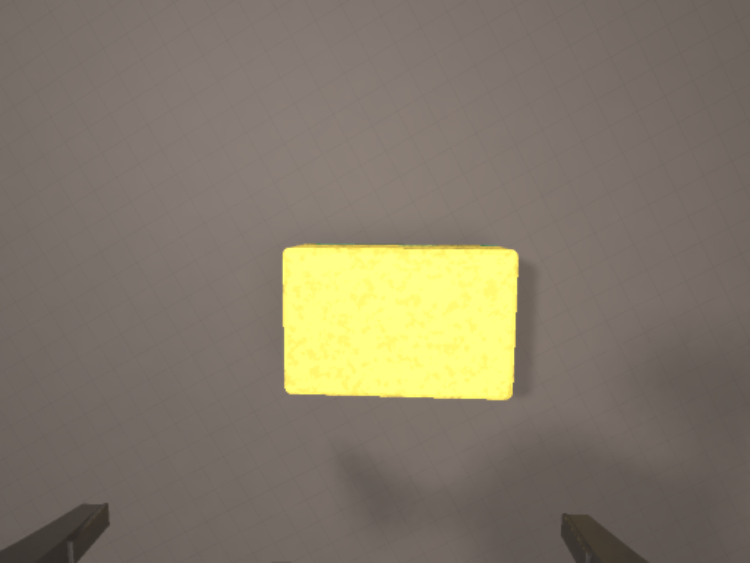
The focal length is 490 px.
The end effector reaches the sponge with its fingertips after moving 0.018 m to the right, 0.030 m up and 0.079 m forward.
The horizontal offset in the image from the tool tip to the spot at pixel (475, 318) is 0.047 m to the right.
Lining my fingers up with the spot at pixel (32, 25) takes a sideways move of 0.145 m to the left.
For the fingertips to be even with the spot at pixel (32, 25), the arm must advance 0.126 m.
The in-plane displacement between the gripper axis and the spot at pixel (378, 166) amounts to 0.010 m to the right and 0.091 m up.
